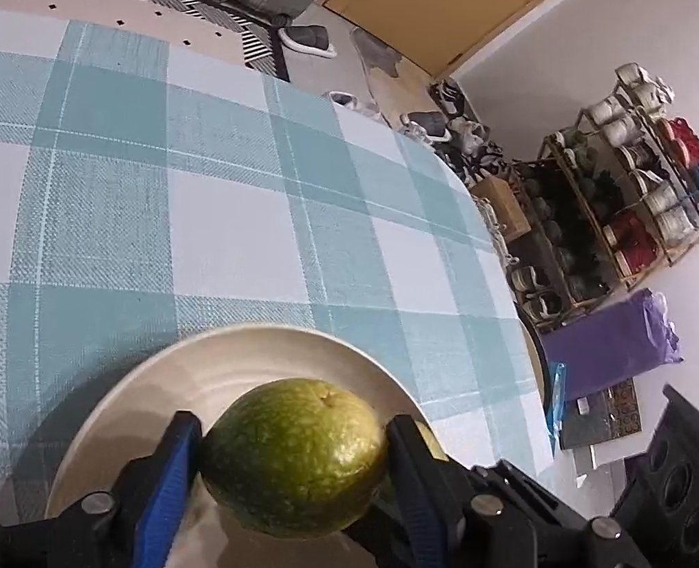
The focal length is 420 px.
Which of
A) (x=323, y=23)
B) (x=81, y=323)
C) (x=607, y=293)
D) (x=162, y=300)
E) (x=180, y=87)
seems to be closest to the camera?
(x=81, y=323)

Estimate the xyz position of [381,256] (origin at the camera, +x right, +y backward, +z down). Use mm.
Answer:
(25, -338, -22)

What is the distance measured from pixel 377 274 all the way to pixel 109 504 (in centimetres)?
27.2

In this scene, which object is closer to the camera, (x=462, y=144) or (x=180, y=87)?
(x=180, y=87)

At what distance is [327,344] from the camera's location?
0.716 feet

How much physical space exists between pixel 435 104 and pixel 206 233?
99.81 inches

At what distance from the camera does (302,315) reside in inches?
10.07

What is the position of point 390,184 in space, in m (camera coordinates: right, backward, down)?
(0.040, -0.400, -0.096)

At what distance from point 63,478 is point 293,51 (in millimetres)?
1810

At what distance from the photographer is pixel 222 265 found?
232mm

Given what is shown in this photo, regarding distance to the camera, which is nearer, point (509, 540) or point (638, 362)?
point (509, 540)

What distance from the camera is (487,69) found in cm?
252.5

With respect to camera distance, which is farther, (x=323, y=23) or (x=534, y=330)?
(x=323, y=23)

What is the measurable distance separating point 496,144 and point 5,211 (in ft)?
8.08

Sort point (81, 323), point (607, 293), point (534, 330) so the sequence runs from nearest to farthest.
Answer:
point (81, 323) < point (534, 330) < point (607, 293)

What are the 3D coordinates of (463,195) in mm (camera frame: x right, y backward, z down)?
(146, -520, -113)

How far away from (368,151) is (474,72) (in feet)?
8.90

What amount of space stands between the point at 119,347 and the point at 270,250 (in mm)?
115

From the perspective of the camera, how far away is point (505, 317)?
0.46 meters

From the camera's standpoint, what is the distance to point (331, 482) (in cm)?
9.4

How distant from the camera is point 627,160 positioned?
59.44 inches

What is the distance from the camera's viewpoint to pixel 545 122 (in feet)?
7.22

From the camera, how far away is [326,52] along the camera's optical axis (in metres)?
1.70
